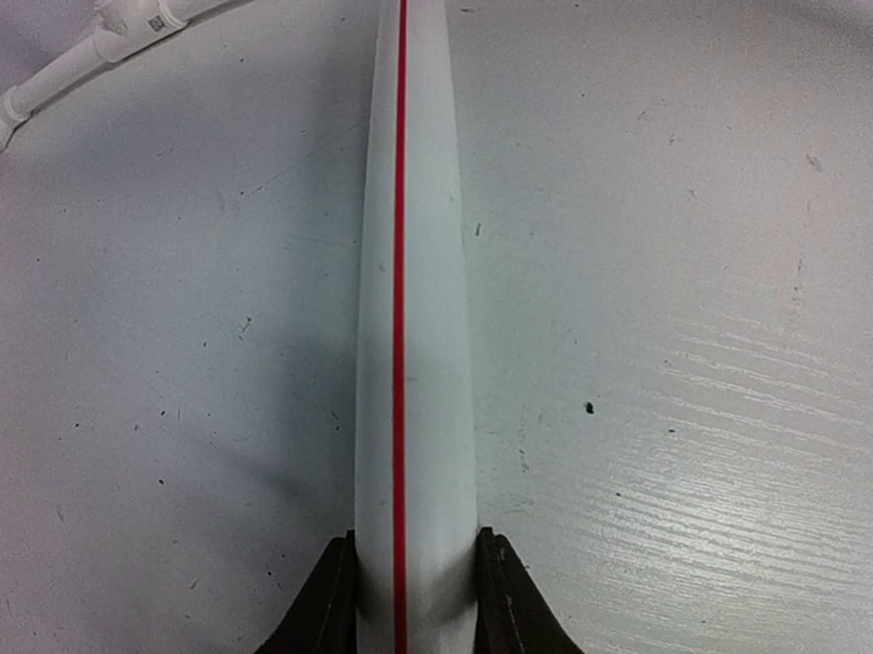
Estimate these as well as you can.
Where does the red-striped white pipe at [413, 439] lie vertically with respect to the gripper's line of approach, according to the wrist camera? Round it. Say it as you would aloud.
Three centimetres up
